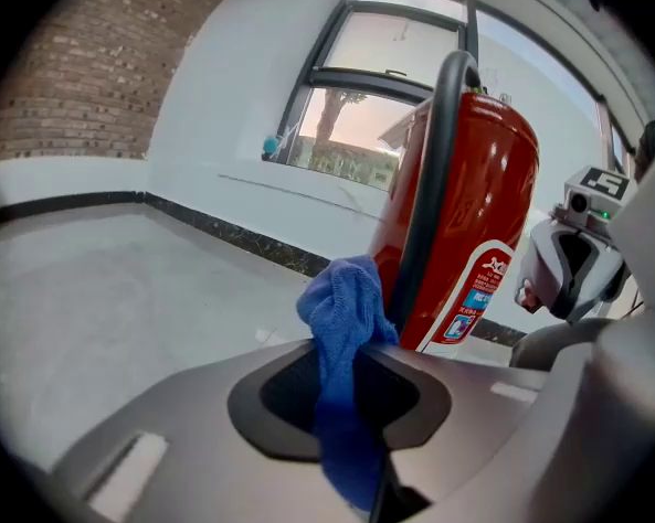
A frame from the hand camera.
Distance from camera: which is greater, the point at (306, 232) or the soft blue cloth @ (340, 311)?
the point at (306, 232)
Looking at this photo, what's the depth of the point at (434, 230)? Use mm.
around 78 mm
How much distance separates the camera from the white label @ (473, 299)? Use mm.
around 90 mm
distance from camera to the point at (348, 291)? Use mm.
around 97 mm
